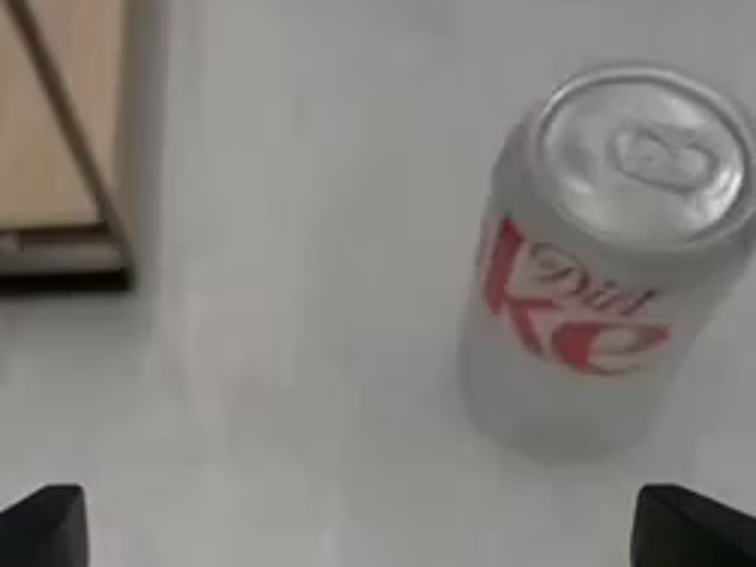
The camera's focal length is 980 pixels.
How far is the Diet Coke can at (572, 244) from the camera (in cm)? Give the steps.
Real size ≈ 6.1 cm
Opposite edges: (490, 195), (704, 323)
Apparent size = sqrt((704 - 490)^2 + (323 - 195)^2) = 249 px
Distance from the camera = focal length * real size / apparent size = 980 * 6.1 / 249 = 24.0 cm
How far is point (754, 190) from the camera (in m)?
0.23
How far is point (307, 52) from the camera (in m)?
0.41
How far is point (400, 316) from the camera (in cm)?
35.6
